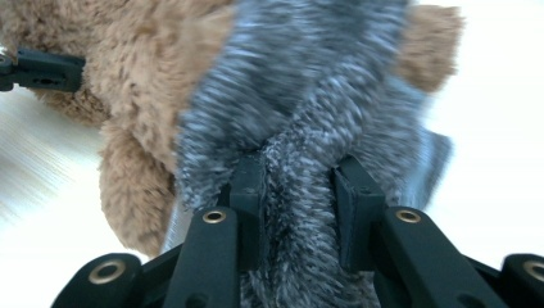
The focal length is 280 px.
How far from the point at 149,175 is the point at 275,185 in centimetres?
10.4

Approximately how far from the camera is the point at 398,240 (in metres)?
0.06

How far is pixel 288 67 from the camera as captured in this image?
91 millimetres

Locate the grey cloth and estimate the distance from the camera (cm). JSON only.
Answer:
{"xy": [302, 116], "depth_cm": 9.3}

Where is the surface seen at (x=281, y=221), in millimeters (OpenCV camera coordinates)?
(3, 22, 90)

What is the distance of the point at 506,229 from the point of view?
17.9 cm

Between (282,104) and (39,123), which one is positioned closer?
(282,104)

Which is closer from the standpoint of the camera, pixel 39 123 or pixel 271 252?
pixel 271 252

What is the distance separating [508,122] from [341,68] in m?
0.19

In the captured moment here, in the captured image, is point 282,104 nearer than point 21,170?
Yes

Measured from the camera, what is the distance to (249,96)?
0.308 feet

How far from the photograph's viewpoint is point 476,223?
0.18 m

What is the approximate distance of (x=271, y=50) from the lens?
9.1cm

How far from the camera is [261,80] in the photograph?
0.303 feet

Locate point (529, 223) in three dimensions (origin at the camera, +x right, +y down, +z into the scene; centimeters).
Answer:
(16.7, 4.5, 17.9)

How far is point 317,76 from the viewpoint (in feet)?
0.30

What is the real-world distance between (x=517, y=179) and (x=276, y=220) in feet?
0.64

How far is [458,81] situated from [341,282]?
0.701 ft
